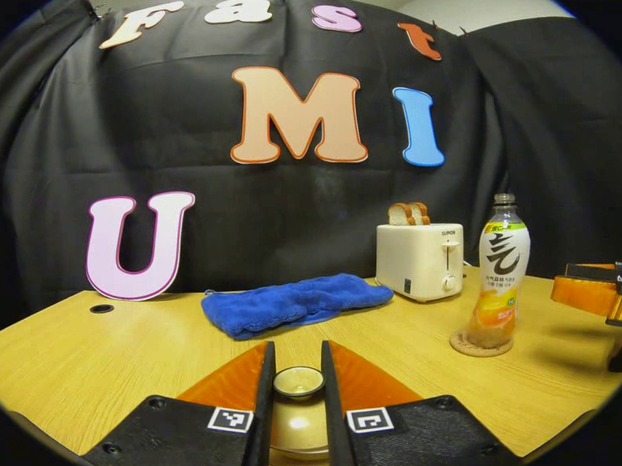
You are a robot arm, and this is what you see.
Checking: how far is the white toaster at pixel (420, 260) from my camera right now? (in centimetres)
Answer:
51.6 centimetres
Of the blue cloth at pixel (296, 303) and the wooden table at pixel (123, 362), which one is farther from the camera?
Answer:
the blue cloth
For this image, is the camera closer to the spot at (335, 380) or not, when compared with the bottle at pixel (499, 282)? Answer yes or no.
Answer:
yes
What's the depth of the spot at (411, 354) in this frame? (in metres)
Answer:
0.273 metres
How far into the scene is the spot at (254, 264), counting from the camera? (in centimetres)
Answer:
69.5 centimetres
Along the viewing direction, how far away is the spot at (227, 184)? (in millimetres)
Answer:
652 millimetres
